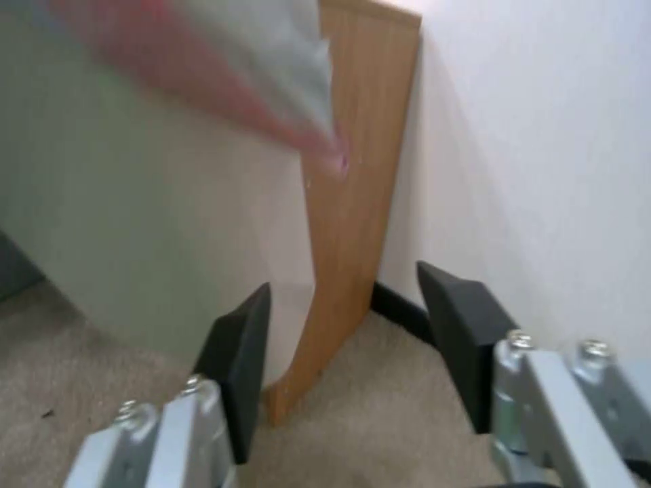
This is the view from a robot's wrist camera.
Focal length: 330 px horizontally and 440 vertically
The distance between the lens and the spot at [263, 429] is 51.8 centimeters.
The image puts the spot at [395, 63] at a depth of 51.4 centimeters.
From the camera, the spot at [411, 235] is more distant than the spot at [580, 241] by 17.4 centimeters.
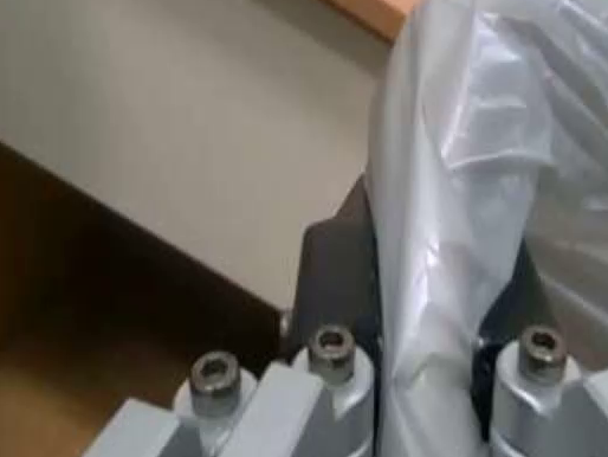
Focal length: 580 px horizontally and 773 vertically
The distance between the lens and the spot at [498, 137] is 12.1 centimeters.
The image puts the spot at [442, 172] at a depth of 11.7 centimeters.
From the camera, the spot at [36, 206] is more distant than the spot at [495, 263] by 41.2 centimeters.
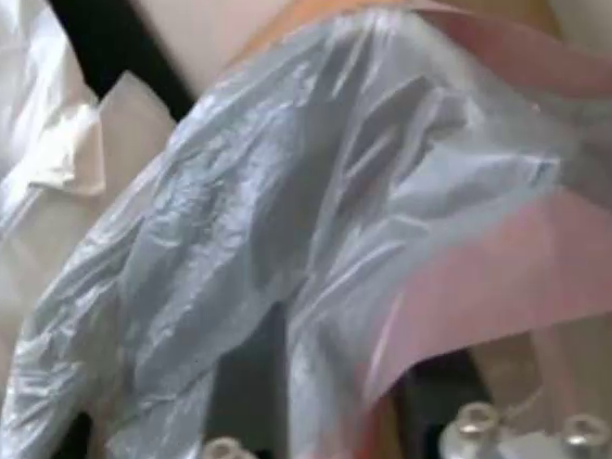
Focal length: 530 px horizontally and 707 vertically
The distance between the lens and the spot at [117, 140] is 71.1 centimeters.
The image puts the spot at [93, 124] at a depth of 67.3 centimeters.
